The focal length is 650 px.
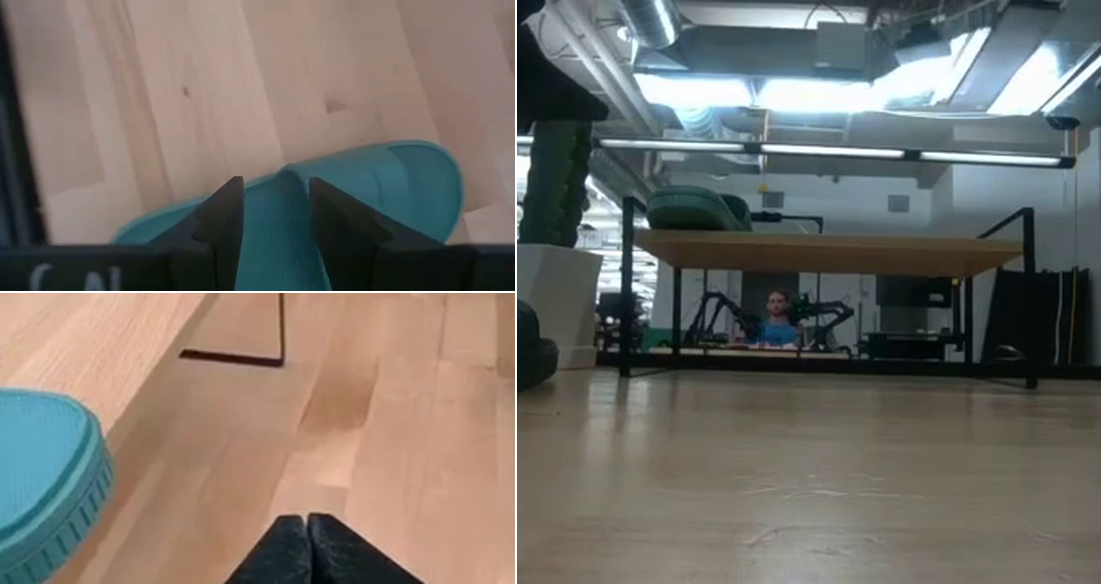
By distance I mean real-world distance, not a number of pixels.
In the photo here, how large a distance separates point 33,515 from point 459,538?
28.8 centimetres

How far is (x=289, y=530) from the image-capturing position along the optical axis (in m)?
0.097

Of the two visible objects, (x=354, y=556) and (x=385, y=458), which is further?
(x=385, y=458)

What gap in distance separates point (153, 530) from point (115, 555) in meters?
0.028

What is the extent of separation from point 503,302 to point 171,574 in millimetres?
435

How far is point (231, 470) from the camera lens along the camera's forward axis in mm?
451

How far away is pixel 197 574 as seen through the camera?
0.379m

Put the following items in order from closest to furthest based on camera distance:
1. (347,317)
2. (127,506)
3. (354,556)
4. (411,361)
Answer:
(354,556) → (127,506) → (411,361) → (347,317)

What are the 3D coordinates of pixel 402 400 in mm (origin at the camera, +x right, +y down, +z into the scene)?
(112, -30, 509)

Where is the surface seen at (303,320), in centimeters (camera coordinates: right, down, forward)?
(4.3, -11.2, 61.6)

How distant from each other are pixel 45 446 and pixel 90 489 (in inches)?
0.78

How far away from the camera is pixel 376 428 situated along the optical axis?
0.482 metres

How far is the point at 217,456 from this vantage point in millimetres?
463

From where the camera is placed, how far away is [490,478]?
437mm

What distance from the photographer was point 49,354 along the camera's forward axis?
300 mm

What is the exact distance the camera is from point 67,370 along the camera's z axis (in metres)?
0.288

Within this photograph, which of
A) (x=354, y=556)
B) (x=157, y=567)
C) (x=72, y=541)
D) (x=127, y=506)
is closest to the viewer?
(x=354, y=556)

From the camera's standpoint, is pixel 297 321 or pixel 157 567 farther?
pixel 297 321

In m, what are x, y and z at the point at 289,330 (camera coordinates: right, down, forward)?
(0.029, -0.100, 0.600)

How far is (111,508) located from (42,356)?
6.00 inches

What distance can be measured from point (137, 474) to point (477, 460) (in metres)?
0.235

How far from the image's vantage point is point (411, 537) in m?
0.398

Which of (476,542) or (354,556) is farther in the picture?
(476,542)
